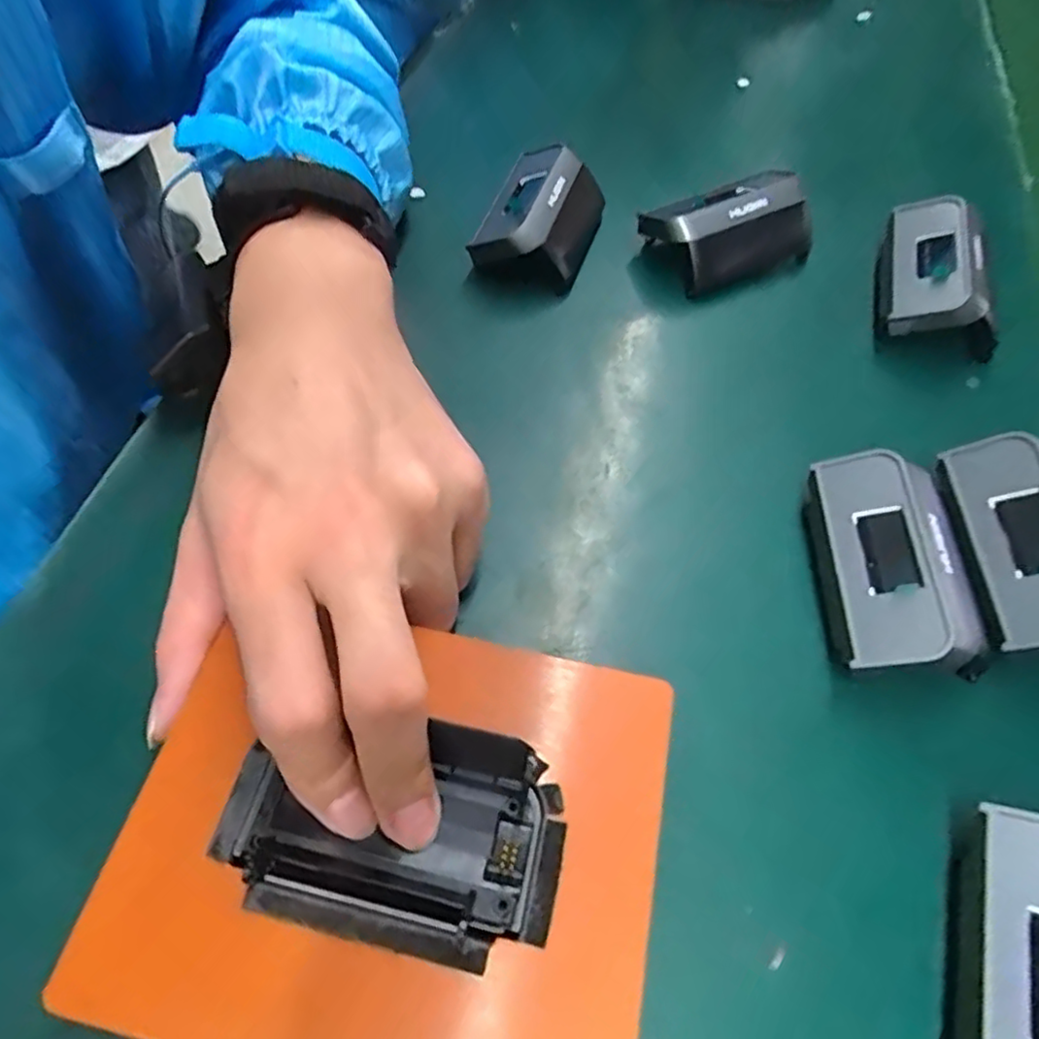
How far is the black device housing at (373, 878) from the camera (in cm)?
16.5
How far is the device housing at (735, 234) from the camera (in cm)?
29.8
